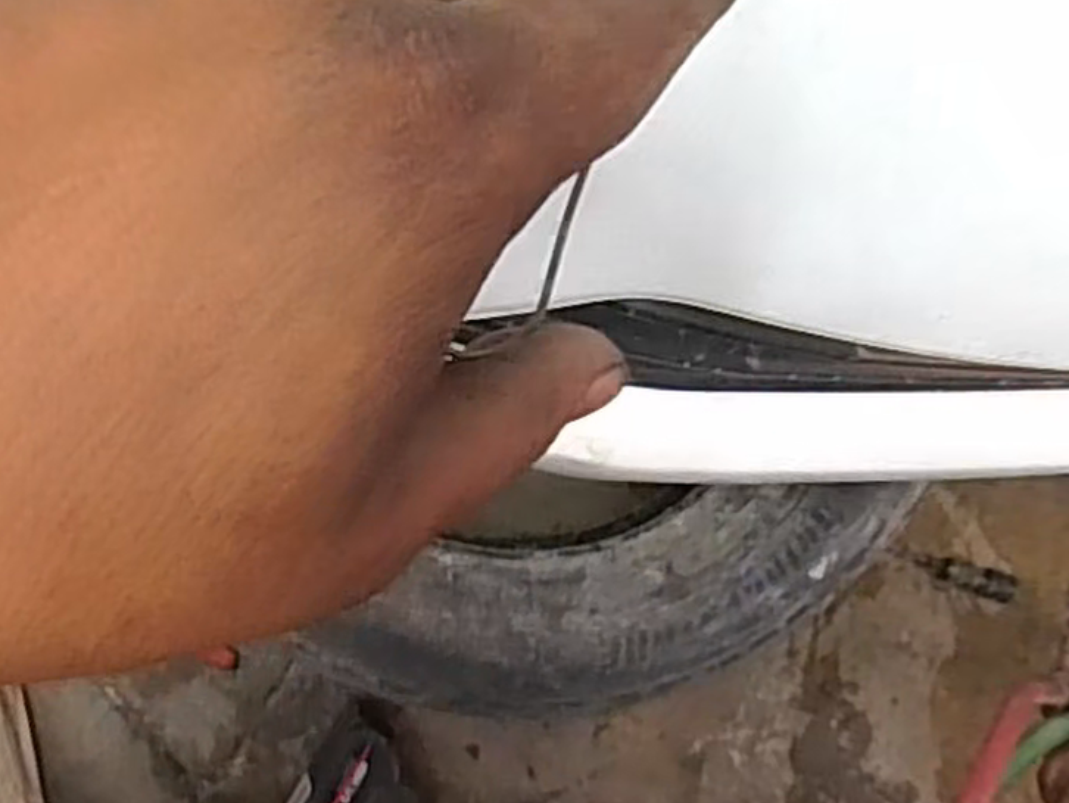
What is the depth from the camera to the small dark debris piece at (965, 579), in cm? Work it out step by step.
Opposite edges: (911, 557), (1018, 591)
Physical span parallel to the image plane ≈ 8.4 cm
Span in the image = sqrt((1018 - 911)^2 + (591 - 557)^2) = 112 px
Focal length ≈ 1060 px
Depth = focal length * physical span / span in the image = 1060 * 8.4 / 112 = 79.5 cm
